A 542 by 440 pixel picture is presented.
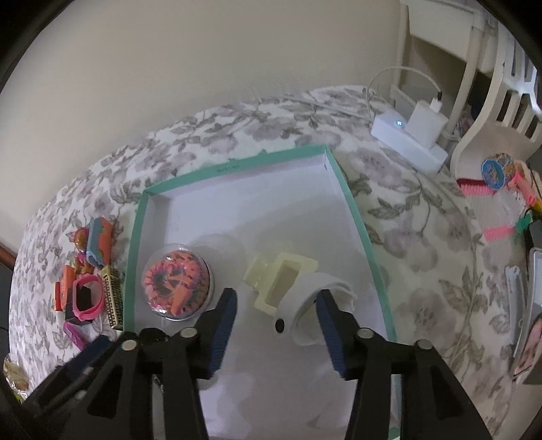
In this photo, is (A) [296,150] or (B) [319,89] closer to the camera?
(A) [296,150]

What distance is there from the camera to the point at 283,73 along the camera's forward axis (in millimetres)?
320

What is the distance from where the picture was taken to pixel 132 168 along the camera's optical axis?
295mm

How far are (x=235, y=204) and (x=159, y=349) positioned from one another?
0.576 ft

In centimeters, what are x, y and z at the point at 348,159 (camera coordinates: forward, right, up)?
(23.7, 9.2, 9.9)

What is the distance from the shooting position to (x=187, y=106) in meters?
0.339

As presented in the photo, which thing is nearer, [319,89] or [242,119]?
[242,119]

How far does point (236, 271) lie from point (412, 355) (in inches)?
6.21

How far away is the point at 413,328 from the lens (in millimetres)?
145

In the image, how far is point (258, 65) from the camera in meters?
0.299

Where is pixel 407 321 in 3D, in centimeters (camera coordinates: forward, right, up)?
(14.9, 11.9, -7.4)

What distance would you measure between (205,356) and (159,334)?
12.2cm

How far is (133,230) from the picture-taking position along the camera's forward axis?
19.4 centimetres

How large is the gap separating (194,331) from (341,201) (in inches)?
7.20

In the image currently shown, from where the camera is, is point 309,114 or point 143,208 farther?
point 309,114

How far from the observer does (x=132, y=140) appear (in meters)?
0.347

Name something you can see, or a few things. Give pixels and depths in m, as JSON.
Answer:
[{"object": "cream hair clip", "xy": [279, 281], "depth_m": 0.157}, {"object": "white charger block", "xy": [408, 142], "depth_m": 0.213}, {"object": "dark button", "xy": [279, 325], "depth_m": 0.120}]

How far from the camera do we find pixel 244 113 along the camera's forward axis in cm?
31.2
